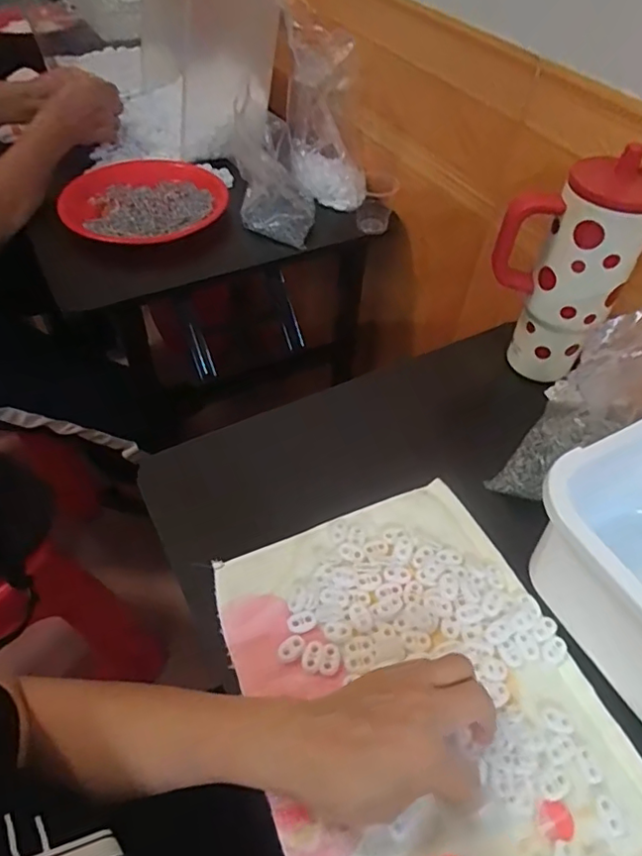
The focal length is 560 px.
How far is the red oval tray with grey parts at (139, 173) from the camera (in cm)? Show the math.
Edges: (56, 203), (228, 203)
Real size: about 25.9 cm
Size in pixels = 228 - 56 = 172 px
Depth = focal length * real size / size in pixels = 560 * 25.9 / 172 = 84.3 cm
